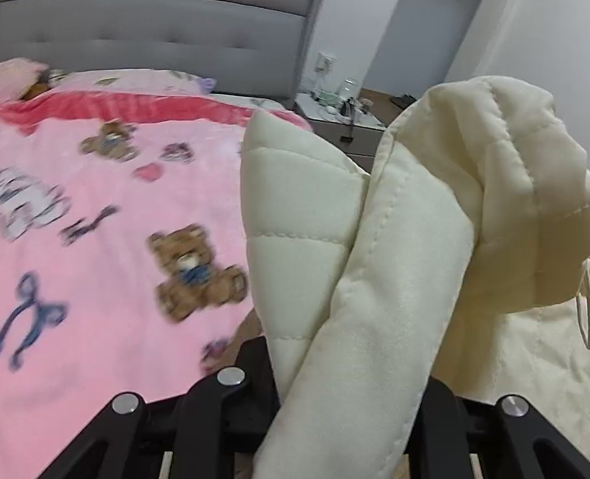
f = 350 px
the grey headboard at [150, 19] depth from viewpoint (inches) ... 43.2
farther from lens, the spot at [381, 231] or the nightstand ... nightstand
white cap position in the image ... No white cap visible
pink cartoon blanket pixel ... [76, 255]
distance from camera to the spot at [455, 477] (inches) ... 1.8
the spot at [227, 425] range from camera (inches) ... 2.7
